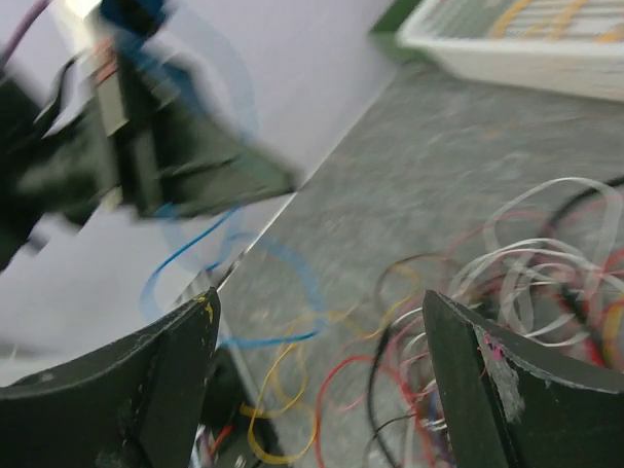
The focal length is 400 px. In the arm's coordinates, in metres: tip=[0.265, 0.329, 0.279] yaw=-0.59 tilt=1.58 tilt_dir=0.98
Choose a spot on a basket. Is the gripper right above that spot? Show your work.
Basket: pixel (579, 46)
Going straight down, the gripper lands at: (527, 447)
Error right in the image ≈ 0.162 m
Error up in the image ≈ 0.261 m
Image right, in the arm's axes = (cos(yaw), sin(yaw)) = (cos(-0.59), sin(-0.59)) = (0.831, -0.556)
Image up, in the arm's axes = (-sin(yaw), cos(yaw)) = (0.556, 0.831)
Move = error right × image right + error up × image up = 0.162 × (0.831, -0.556) + 0.261 × (0.556, 0.831) = (0.280, 0.127) m
Target = tip + move = (0.265, 0.329) + (0.280, 0.127) = (0.545, 0.456) m
Length of the move = √(0.280² + 0.127²) = 0.307 m
Lined up (within 0.02 m)? 0.307 ≥ 0.02, so no
